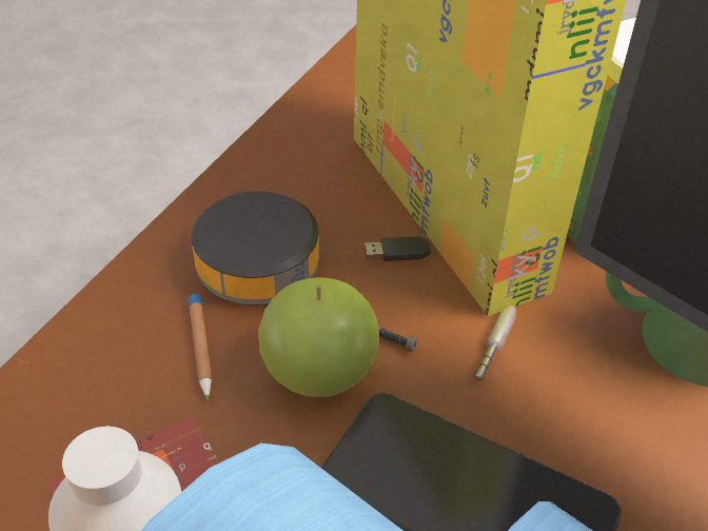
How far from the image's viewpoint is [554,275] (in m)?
0.60

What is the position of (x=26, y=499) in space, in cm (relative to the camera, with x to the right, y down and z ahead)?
(-17.8, 12.8, 49.6)

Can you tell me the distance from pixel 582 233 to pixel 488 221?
79 millimetres

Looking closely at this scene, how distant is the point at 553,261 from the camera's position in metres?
0.59

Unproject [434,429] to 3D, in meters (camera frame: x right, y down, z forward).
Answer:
(0.047, 0.096, 0.522)

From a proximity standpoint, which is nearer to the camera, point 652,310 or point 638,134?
point 638,134

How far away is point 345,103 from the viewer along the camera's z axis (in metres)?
0.77

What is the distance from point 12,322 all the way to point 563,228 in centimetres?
109.6

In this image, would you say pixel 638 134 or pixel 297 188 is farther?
pixel 297 188

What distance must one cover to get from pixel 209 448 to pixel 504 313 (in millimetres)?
208

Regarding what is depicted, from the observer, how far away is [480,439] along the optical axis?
20.37 inches

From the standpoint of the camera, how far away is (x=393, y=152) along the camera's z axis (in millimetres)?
665

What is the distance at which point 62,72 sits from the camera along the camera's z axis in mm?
1933

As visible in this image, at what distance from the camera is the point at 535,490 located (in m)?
0.49

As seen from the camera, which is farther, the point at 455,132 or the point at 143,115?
the point at 143,115

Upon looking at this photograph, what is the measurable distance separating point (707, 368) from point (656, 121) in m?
0.20

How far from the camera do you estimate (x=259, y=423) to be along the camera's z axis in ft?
1.75
